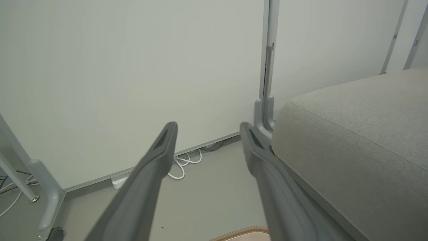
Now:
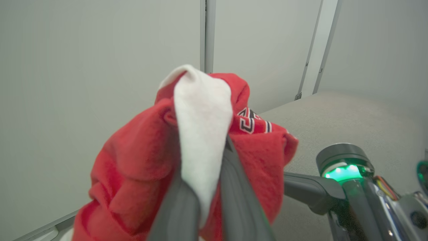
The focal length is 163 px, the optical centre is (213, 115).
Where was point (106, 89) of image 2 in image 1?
[178, 61]
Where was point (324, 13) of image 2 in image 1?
out of view
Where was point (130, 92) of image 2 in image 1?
[197, 65]
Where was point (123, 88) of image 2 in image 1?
[192, 61]
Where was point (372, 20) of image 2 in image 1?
out of view
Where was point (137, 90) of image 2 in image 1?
[203, 63]
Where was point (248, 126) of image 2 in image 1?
moved
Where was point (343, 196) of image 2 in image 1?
moved
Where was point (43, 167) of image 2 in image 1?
[131, 126]
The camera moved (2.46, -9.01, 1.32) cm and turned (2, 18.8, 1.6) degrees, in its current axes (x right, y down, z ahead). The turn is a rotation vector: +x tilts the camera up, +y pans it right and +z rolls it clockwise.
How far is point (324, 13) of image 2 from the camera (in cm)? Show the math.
Match in image 1: out of view, so can't triangulate
Depth by eye ≈ 115.0 cm
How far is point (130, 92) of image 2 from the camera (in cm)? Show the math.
Match in image 1: (197, 65)
Lens distortion: small
Corrected for the turn = (197, 65) rotated by (-2, -18.8, -1.6) degrees = (138, 68)
Disparity in y = 68 − 92 = -24 px
Pixels from centre = 68 − 115 = -47 px
Depth = (focal length × move down − pixels from centre × move ahead) ÷ disparity = (163 × (-9.01) − (-47) × 1.32) ÷ (-24) = (-1468.63 − (-62.04)) ÷ (-24) = -1406.59 ÷ (-24) = 58.6 cm
